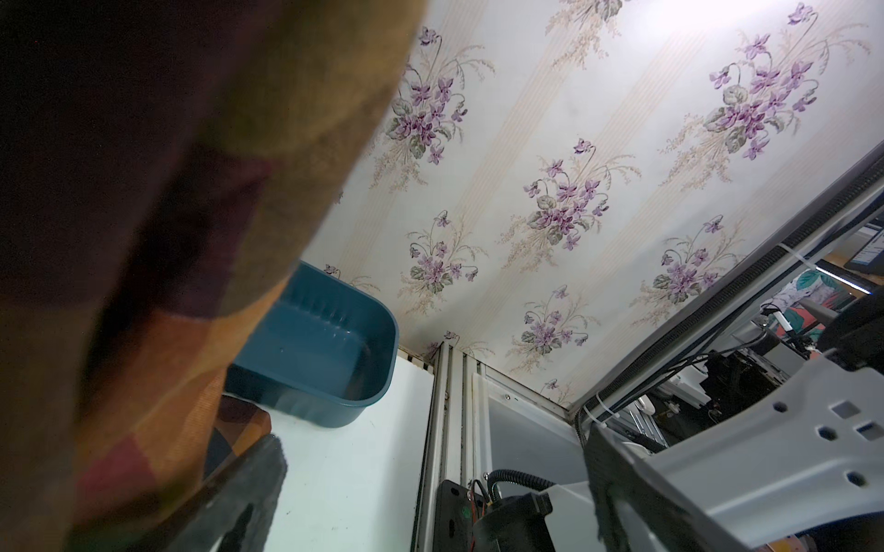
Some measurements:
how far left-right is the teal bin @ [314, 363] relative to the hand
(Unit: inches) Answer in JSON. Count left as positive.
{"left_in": 6.0}
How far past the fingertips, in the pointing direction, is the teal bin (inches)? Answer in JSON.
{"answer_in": 9.2}
